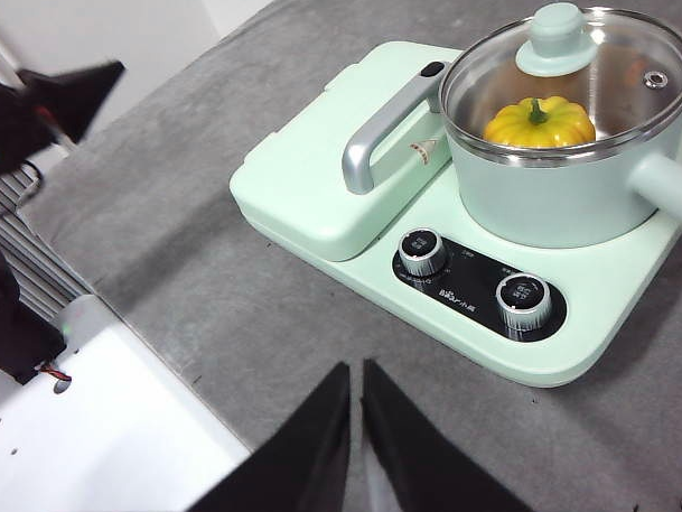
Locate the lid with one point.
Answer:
[568,74]

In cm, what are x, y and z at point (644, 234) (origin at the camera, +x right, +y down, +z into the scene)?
(20.6, -1.4, 34.0)

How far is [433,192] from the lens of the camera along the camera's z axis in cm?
43.2

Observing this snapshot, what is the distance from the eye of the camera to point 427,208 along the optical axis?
42.3 centimetres

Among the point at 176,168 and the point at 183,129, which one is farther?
the point at 183,129

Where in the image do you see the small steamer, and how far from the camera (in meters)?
[559,193], 0.314 meters

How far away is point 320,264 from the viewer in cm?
43.5

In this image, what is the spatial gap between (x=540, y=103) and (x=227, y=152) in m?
0.425

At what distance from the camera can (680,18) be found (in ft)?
1.825

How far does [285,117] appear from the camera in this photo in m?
0.689

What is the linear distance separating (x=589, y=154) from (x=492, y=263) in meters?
0.104

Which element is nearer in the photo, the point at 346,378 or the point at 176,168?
the point at 346,378

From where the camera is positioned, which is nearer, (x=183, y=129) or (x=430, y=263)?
(x=430, y=263)

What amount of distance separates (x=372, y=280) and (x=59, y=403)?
332 millimetres

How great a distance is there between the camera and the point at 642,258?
33.1cm

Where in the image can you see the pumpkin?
[541, 122]

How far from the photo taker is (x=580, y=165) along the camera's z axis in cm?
29.5

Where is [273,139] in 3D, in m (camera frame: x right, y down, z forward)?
(-0.066, -0.116, 0.503)

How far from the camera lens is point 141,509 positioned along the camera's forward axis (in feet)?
1.294

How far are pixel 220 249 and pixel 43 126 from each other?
20.8cm
